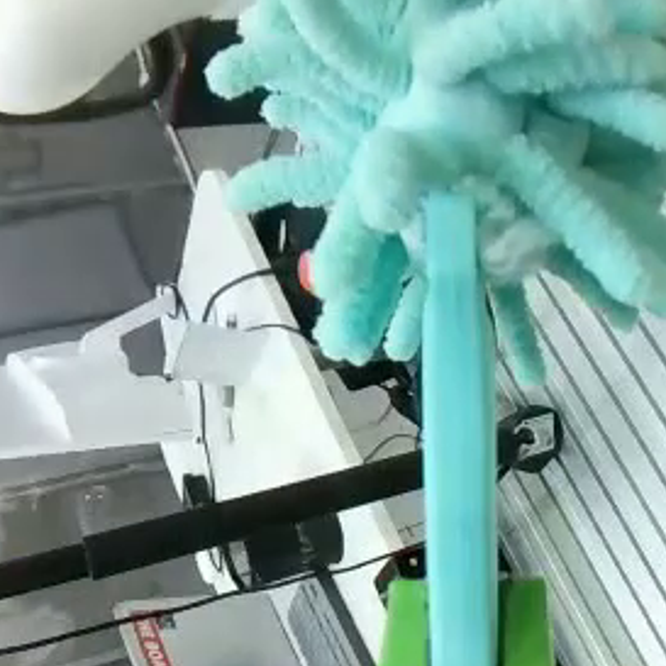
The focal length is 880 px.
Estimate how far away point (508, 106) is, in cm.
11.2
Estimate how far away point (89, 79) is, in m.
0.527
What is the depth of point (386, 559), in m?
0.760
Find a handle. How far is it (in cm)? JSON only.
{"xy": [457, 508], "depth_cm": 12.5}
